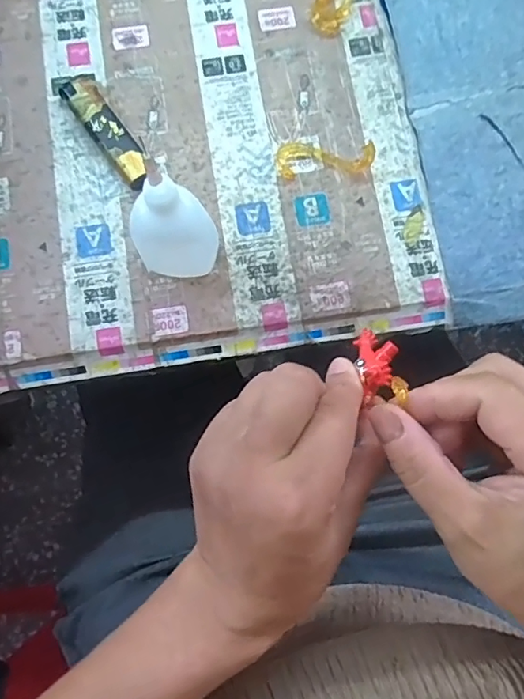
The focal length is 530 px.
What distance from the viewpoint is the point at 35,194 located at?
0.320m

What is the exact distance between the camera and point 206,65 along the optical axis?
1.113ft

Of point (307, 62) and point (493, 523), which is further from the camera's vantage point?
point (307, 62)

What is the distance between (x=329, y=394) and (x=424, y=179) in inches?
6.70

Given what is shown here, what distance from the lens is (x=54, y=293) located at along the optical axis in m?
0.308

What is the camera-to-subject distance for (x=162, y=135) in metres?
0.329

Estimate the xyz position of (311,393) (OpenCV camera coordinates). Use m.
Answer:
(0.020, 0.018, 0.214)

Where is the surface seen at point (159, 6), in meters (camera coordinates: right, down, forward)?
(-0.067, -0.225, 0.347)

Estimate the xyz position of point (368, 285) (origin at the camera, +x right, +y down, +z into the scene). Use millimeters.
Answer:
(63, -38, 314)

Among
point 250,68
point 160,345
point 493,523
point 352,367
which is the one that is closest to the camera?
point 493,523

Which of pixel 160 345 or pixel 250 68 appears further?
pixel 250 68

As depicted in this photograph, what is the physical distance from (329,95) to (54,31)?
0.183m

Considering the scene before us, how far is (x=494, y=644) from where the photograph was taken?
0.290m

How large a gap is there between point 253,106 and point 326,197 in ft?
0.248

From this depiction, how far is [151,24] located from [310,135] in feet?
0.424

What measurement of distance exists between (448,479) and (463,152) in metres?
0.213

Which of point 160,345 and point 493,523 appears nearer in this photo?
point 493,523

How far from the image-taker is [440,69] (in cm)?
33.8

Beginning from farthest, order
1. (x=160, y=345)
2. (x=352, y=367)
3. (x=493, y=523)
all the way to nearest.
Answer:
(x=160, y=345) > (x=352, y=367) > (x=493, y=523)

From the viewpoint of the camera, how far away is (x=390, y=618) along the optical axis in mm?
312

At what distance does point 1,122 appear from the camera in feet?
1.079

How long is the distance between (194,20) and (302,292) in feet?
0.646

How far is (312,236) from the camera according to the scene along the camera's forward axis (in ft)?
1.047
